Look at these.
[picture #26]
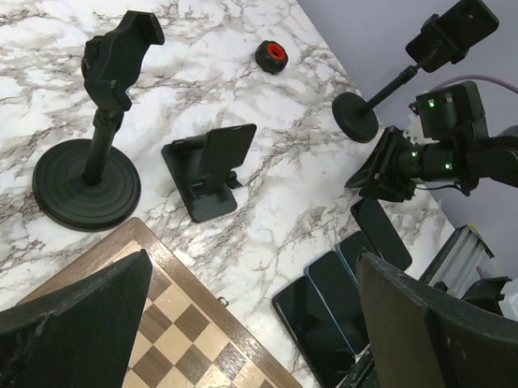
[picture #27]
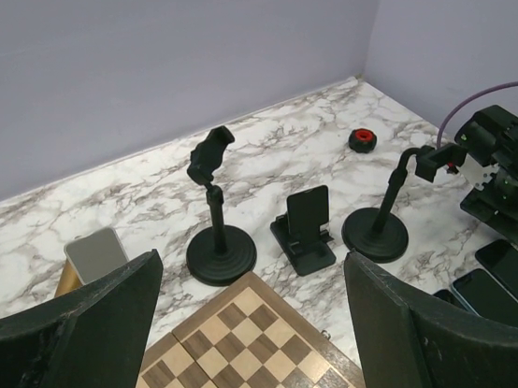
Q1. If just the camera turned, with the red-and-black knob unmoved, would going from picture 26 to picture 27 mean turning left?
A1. yes

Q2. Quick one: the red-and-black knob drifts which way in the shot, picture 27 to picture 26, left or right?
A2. left

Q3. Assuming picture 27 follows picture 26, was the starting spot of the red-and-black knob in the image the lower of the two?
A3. no

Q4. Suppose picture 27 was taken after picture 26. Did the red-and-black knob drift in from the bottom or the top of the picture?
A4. the top

